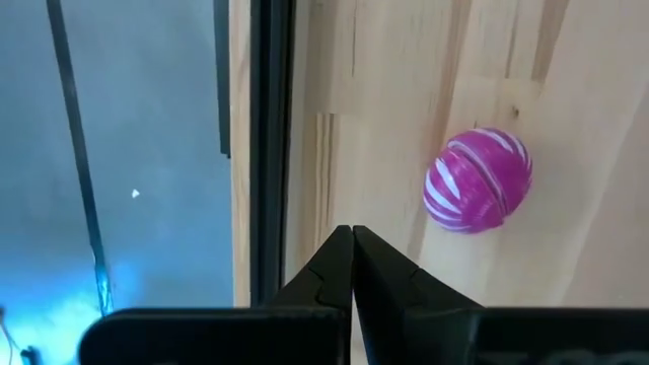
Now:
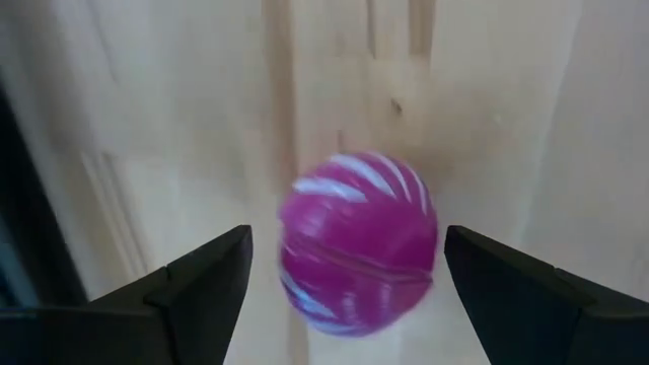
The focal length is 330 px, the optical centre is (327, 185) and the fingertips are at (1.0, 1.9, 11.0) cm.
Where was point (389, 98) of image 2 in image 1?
[512, 105]
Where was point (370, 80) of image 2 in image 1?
[501, 93]
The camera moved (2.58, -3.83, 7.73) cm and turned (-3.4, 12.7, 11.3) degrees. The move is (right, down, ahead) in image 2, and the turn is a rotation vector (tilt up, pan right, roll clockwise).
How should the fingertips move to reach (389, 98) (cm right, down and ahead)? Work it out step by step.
Match in image 1: (512, 105)
Lens distortion: small
Corrected for the turn = (512, 105) rotated by (3.4, -12.7, -11.3) degrees = (409, 66)
Shift in y = 66 - 98 = -32 px
Pixels from centre = 66 - 185 = -119 px
Depth = (focal length × move down - pixels from centre × move ahead) / shift = (330 × (-3.83) - (-119) × 7.73) / (-32) = (-1263.9 - (-919.87)) / (-32) = -344.03 / (-32) = 10.8 cm
Right of the camera = (x - centre x) × depth / focal length = (389 - 327) × 10.8 / 330 = 2.0 cm
Down from the camera = (y - centre y) × depth / focal length = (98 - 185) × 10.8 / 330 = -2.8 cm
From the fingertips = (right, down, depth) - fingertips = (2.0, -2.8, 10.8) - (1.0, 1.9, 11.0) = (1.0, -4.7, -0.2) cm
Between the fingers? no
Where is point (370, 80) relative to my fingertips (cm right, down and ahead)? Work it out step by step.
Match in image 1: (501, 93)
Lens distortion: small
Corrected for the turn = (501, 93) rotated by (3.4, -12.7, -11.3) degrees = (398, 56)
Shift in x = 398 - 370 = 28 px
Pixels from centre = 398 - 327 = 71 px
Depth = (focal length × move right - pixels from centre × move ahead) / shift = (330 × 2.58 - 71 × 7.73) / 28 = (851.4 - 548.83) / 28 = 302.57 / 28 = 10.8 cm
Right of the camera = (x - centre x) × depth / focal length = (370 - 327) × 10.8 / 330 = 1.4 cm
Down from the camera = (y - centre y) × depth / focal length = (80 - 185) × 10.8 / 330 = -3.4 cm
From the fingertips = (right, down, depth) - fingertips = (1.4, -3.4, 10.8) - (1.0, 1.9, 11.0) = (0.4, -5.3, -0.2) cm
Between the fingers? no
